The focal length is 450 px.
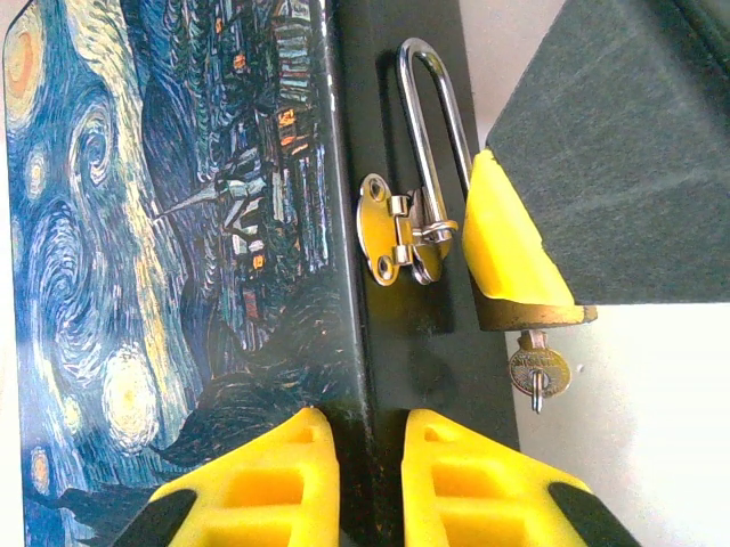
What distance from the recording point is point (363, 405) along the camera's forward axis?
89 millimetres

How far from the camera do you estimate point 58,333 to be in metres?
0.164

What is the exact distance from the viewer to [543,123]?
0.073 meters

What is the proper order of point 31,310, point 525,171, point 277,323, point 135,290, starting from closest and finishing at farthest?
point 525,171
point 277,323
point 135,290
point 31,310

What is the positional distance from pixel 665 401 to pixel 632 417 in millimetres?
10

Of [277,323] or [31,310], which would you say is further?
[31,310]

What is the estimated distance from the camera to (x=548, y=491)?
0.203 ft

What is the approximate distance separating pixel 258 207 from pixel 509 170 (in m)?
0.058

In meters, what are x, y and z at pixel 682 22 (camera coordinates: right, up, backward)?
(0.040, 0.031, -0.056)

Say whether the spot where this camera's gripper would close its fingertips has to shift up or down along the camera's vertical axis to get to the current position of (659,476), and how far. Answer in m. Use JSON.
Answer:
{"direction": "down", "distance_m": 0.025}

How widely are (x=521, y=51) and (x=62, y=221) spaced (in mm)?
173

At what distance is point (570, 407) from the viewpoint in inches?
5.55

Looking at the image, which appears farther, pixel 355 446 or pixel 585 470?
pixel 585 470

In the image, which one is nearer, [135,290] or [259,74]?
[259,74]

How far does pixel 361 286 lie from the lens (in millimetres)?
92

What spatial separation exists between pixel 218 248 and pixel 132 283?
4.1 cm

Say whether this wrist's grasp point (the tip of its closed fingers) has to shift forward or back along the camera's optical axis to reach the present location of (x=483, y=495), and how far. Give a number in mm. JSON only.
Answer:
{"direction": "back", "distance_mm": 21}

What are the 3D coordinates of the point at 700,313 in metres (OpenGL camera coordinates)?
(0.092, -0.012, -0.122)

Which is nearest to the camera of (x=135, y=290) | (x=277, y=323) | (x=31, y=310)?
(x=277, y=323)

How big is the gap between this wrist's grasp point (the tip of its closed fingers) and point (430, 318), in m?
0.032

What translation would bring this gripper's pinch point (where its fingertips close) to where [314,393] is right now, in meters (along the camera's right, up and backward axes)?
(-0.013, 0.008, -0.003)

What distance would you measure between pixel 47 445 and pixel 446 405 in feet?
0.517

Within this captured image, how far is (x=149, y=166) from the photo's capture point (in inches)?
5.15

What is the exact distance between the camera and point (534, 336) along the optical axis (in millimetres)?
133

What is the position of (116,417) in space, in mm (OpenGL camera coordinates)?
(-80, -47, -142)

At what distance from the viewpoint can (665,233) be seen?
0.062 meters

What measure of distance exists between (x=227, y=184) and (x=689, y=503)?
153 millimetres
